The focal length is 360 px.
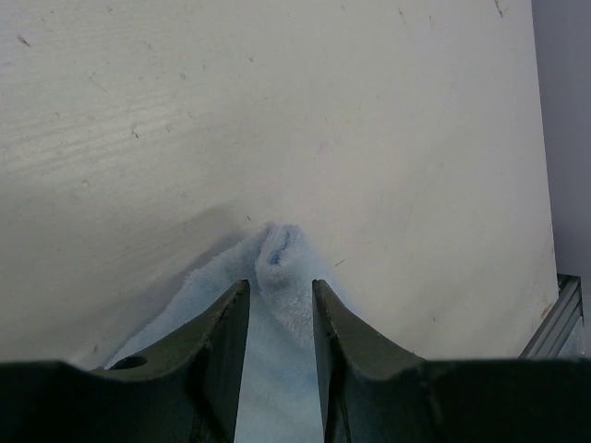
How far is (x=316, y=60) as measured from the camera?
0.239 m

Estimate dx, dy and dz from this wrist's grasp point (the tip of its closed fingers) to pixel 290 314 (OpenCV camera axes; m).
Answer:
(0.002, 0.028, 0.063)

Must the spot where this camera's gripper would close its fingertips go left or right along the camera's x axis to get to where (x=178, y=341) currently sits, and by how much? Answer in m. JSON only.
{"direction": "left", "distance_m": 0.021}

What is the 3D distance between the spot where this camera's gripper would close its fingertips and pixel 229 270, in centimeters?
6.4

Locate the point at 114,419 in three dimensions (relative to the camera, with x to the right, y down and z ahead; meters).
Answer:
(-0.022, 0.023, 0.043)

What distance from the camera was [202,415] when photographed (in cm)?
7.0

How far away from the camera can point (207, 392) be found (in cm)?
7.2

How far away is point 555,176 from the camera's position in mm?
538

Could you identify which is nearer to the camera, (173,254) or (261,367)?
(173,254)

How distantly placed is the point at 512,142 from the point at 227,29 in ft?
1.208

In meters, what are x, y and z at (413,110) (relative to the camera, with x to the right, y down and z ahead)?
(0.095, -0.098, 0.306)

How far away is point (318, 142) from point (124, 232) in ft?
0.440

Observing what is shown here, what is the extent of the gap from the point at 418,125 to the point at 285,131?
143 mm

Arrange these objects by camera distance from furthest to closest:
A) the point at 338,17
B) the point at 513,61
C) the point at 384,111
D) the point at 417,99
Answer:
the point at 513,61 > the point at 417,99 > the point at 384,111 > the point at 338,17

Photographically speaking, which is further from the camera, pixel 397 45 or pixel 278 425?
pixel 397 45

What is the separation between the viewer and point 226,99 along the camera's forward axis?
203 mm

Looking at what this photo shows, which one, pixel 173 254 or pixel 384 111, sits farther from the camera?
pixel 384 111

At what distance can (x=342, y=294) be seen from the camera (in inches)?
10.49

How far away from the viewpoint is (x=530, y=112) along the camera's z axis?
0.450 m

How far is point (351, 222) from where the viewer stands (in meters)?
0.268

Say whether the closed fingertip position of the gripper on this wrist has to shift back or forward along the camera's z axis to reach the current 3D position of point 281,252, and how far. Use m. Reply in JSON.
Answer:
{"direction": "forward", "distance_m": 0.062}

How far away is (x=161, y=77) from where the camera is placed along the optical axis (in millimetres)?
180

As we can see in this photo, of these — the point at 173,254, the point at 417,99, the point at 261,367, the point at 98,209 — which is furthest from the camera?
the point at 417,99

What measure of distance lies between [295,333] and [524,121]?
40.6 cm

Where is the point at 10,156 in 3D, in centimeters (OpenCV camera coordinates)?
(-12.0, -2.8, 14.6)

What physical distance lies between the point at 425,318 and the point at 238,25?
0.285 meters

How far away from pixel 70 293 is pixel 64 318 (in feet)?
0.039
